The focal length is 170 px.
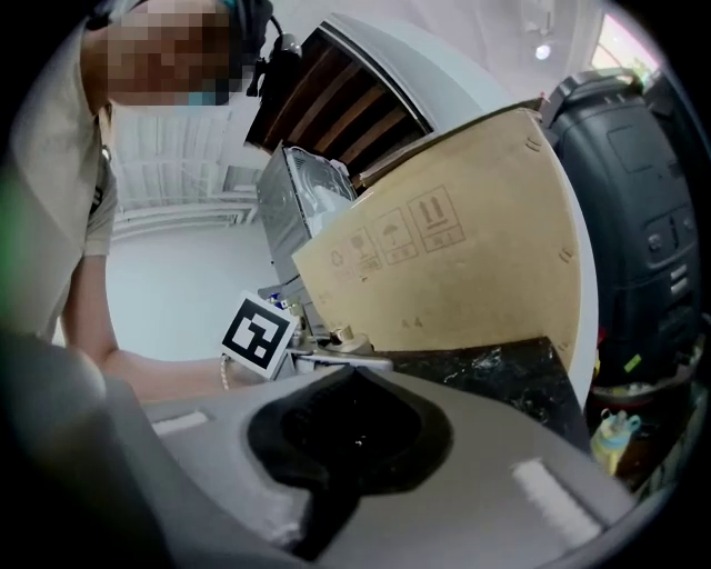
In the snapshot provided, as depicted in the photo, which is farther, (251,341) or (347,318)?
(347,318)

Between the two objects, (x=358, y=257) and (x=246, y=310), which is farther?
(x=358, y=257)

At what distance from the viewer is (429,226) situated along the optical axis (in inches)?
7.53

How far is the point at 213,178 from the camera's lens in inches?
50.87

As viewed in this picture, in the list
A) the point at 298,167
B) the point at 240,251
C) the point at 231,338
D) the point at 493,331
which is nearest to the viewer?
the point at 231,338

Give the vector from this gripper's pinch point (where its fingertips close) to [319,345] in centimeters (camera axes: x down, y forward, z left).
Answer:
(2.3, 9.3, 3.9)

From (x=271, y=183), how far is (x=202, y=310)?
6.178 ft

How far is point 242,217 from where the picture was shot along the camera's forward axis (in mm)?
2123

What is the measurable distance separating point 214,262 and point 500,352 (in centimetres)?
279.8

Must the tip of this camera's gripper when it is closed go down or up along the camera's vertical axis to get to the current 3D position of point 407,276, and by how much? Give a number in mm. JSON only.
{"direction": "up", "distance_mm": 65}

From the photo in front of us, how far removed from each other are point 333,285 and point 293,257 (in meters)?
0.15

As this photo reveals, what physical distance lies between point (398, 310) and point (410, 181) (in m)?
0.19

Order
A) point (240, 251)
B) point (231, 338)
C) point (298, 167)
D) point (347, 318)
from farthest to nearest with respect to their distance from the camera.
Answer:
1. point (240, 251)
2. point (298, 167)
3. point (347, 318)
4. point (231, 338)

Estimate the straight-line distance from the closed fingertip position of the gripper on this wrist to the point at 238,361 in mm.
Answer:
105

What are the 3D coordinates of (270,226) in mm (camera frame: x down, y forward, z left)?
(-391, 1025, 575)

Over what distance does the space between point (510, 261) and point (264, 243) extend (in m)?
2.95

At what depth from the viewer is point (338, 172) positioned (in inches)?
42.94

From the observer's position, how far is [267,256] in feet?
8.17

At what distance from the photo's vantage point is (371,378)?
89 millimetres

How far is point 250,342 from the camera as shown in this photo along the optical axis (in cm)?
13.6

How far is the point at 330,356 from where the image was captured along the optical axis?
163 millimetres

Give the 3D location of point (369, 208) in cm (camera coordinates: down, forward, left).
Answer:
(-10.9, 22.8, -1.9)

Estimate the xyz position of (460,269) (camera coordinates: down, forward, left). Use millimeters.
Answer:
(-18, 188, -129)

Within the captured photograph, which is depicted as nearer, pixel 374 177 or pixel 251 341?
pixel 251 341

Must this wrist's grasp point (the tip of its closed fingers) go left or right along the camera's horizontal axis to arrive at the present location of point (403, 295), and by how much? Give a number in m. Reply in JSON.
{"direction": "right", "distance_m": 0.079}

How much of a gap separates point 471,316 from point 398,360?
0.14m

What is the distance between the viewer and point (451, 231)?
17.9cm
